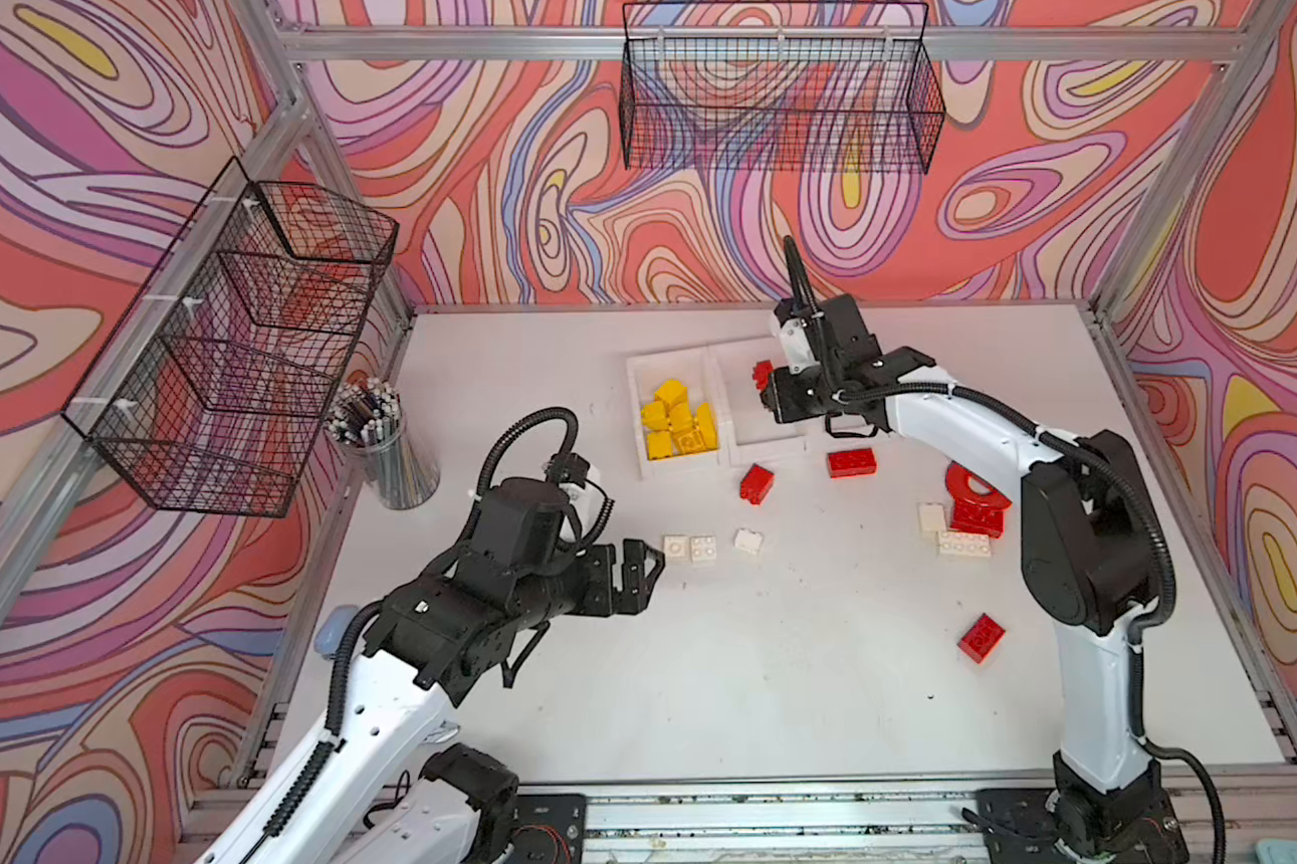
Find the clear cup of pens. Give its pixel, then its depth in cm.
(367, 418), 88.5 cm
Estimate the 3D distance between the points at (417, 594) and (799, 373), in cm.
50.1
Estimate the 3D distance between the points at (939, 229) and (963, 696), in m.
0.70
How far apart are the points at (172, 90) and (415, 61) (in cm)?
28.7
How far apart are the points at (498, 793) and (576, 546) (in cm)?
22.4
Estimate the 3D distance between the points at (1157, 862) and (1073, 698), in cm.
25.6
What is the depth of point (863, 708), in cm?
83.3
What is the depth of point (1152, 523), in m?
0.56
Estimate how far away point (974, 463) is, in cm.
63.2
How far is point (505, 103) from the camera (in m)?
1.01
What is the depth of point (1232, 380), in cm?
97.6
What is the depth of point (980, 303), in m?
1.29
